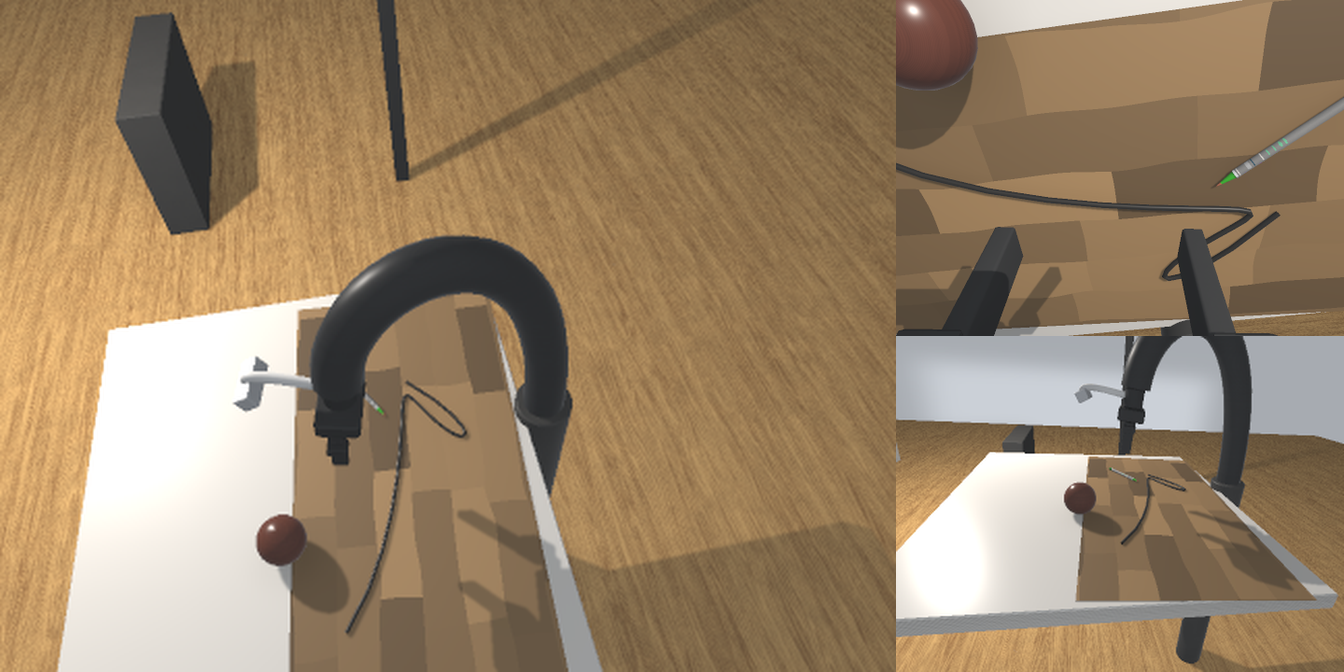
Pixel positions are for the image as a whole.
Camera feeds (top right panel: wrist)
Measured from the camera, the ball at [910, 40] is 14 cm away.
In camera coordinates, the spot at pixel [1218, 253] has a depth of 29 cm.
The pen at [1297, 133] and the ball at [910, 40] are 26 cm apart.
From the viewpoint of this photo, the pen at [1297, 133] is 22 cm away.
